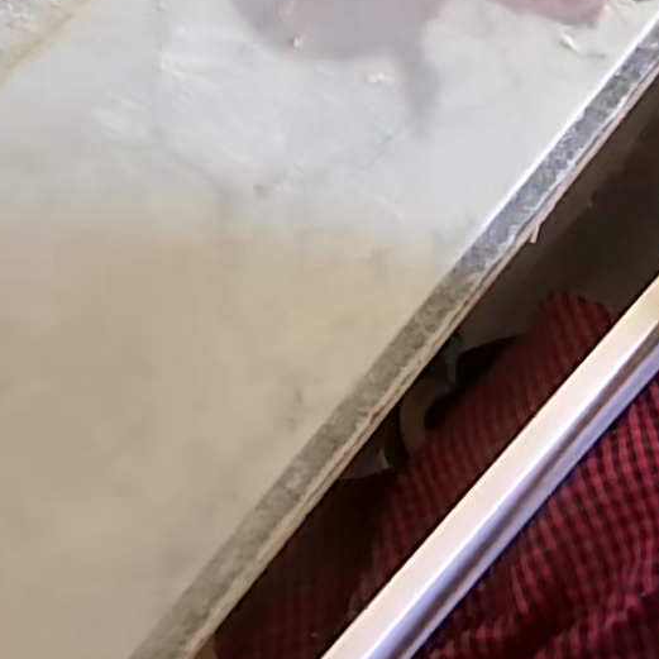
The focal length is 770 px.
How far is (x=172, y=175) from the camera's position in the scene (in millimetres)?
480

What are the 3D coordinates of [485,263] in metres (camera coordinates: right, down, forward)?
(0.094, -0.040, 0.450)

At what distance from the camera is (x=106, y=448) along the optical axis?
455mm

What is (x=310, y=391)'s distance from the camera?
0.441 metres

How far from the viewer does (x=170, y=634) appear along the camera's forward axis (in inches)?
17.33

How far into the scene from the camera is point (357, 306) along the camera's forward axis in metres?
0.447

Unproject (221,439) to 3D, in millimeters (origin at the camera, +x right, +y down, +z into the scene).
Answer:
(-53, 55, 449)

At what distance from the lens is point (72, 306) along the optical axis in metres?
0.477

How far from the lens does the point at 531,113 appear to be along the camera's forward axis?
1.479 feet

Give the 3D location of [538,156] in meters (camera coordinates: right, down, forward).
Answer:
(0.127, -0.106, 0.445)

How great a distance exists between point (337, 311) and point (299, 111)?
0.425ft

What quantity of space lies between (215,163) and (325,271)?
0.096 metres

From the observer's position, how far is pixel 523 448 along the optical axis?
25.1 centimetres

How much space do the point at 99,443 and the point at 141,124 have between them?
188 millimetres

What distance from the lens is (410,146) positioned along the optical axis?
46.0 centimetres

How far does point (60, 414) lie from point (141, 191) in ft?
0.428

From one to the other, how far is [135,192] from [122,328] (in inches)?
3.17
